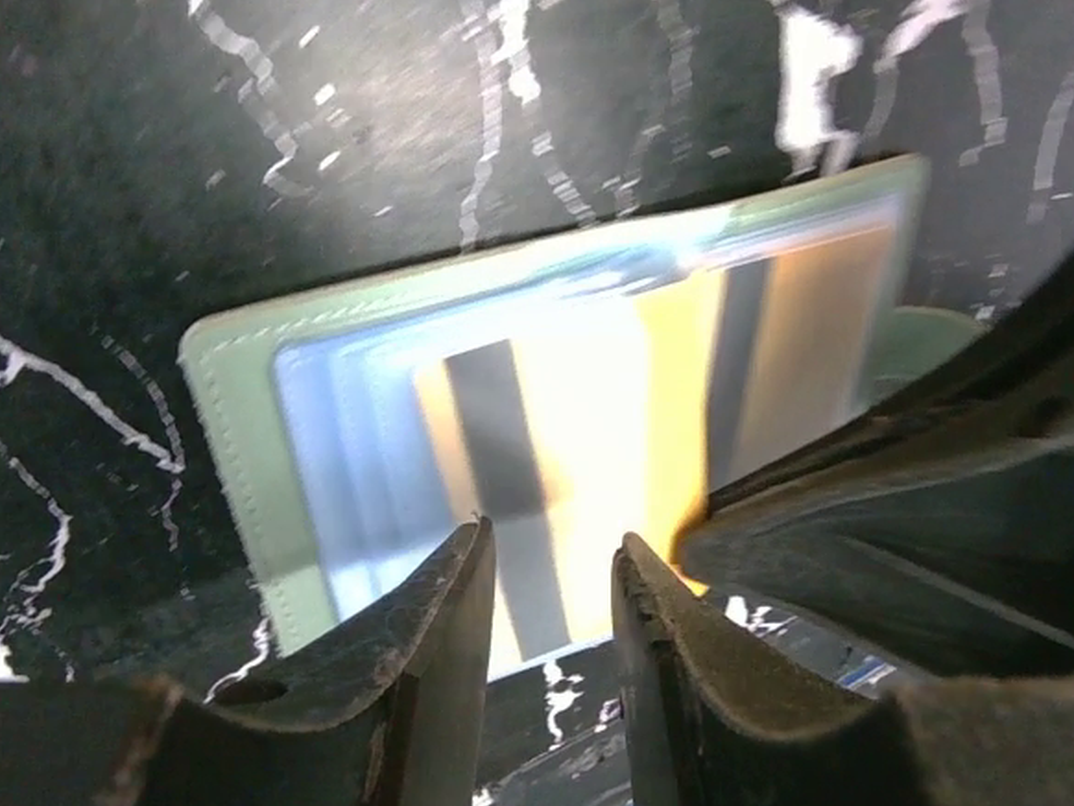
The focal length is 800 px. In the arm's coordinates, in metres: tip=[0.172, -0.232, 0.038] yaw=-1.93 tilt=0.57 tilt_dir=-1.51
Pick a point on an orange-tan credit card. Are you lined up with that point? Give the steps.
Orange-tan credit card: at (604, 432)
Going straight down, the gripper lands at: (503, 481)
Error right in the picture ≈ 0.023 m
Error up in the picture ≈ 0.004 m
Picture right, in the arm's axes = (cos(yaw), sin(yaw)) = (cos(-1.93), sin(-1.93)) = (-0.352, -0.936)
Picture up, in the arm's axes = (-sin(yaw), cos(yaw)) = (0.936, -0.352)
Move = error right · picture right + error up · picture up = 0.023 · (-0.352, -0.936) + 0.004 · (0.936, -0.352) = (-0.004, -0.023) m
New position = tip + move = (0.172, -0.232) + (-0.004, -0.023) = (0.168, -0.255) m
Length of the move = √((-0.004)² + (-0.023)²) = 0.023 m
Lined up (within 0.02 m)? 0.023 ≥ 0.02, so no
